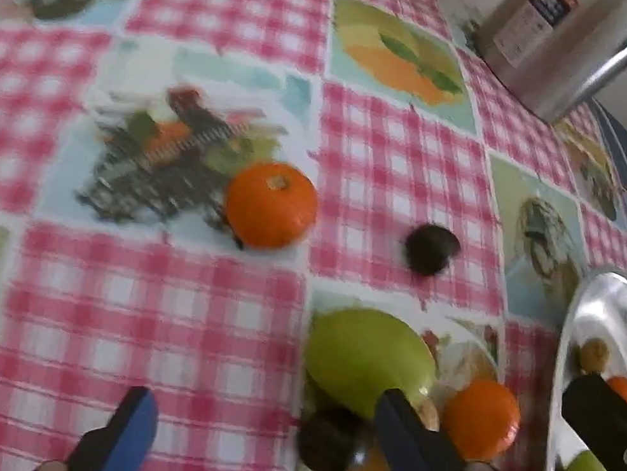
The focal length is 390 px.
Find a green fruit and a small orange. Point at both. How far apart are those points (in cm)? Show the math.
Green fruit: pixel (360, 352), depth: about 13.0 cm
Small orange: pixel (272, 200), depth: about 14.2 cm
Offset across the image: about 6.2 cm
Depth offset = 14.2 - 13.0 = 1.2 cm
Straight-line distance = sqrt(offset across the image^2 + depth offset^2) = sqrt(6.2^2 + 1.2^2) = 6.3 cm
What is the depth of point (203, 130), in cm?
17.6
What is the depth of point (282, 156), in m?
0.182
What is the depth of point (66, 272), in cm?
14.3
